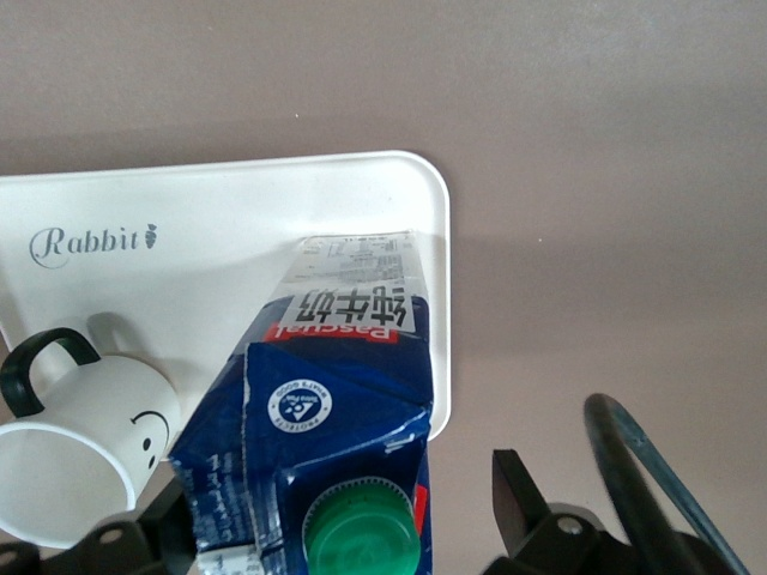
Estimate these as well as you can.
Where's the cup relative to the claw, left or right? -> left
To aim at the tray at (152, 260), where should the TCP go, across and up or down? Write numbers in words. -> left one hundred forty-four millimetres, up sixty-two millimetres
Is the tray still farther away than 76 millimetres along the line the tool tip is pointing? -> yes
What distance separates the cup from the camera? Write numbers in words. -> three hundred twenty millimetres
